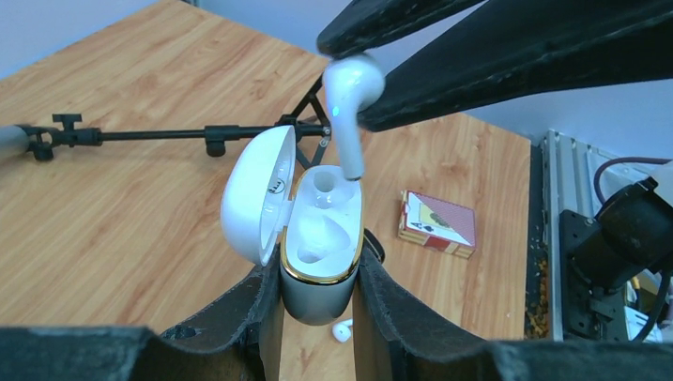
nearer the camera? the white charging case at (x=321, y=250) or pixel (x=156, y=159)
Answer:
The white charging case at (x=321, y=250).
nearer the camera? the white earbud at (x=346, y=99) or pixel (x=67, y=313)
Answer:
The white earbud at (x=346, y=99).
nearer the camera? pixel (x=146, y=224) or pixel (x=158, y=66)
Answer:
Pixel (x=146, y=224).
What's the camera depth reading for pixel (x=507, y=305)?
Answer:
453 millimetres.
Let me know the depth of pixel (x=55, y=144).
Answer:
433 millimetres.
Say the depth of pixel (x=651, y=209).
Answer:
409 millimetres.
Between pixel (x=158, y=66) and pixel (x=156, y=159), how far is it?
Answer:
201 millimetres.
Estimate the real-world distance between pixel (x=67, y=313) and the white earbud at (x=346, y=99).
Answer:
362 millimetres.
